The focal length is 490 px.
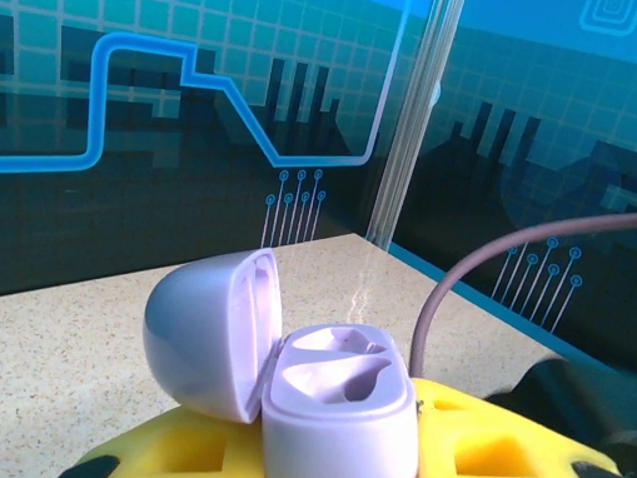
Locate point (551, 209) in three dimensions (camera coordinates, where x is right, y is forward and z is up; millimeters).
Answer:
(363, 742, 46)

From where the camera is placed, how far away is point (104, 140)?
0.555 m

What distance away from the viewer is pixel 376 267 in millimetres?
831

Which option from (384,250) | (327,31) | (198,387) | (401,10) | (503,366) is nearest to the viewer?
(198,387)

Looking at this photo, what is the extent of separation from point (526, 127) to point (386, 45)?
261 mm

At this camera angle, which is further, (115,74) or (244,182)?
(244,182)

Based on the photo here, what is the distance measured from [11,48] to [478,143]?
2.180 ft

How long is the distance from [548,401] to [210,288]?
123mm

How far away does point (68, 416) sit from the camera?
0.420m

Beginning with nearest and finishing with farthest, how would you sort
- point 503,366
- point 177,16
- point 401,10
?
point 177,16
point 503,366
point 401,10

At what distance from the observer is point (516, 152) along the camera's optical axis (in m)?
0.771

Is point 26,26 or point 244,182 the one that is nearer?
point 26,26

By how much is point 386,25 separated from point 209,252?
45.1 centimetres

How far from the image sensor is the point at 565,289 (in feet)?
2.436

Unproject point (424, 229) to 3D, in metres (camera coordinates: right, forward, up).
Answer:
(0.202, 0.917, 0.018)

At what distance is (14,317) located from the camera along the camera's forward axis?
0.517 m

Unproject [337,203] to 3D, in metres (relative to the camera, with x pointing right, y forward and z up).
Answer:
(0.034, 0.876, 0.064)

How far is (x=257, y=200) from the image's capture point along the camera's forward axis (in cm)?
74.7

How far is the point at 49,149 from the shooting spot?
0.520 metres

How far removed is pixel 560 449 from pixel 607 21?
77.1 cm

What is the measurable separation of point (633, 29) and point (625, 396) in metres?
0.676

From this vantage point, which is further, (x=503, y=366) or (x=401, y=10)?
(x=401, y=10)

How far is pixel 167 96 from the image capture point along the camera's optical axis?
582 millimetres
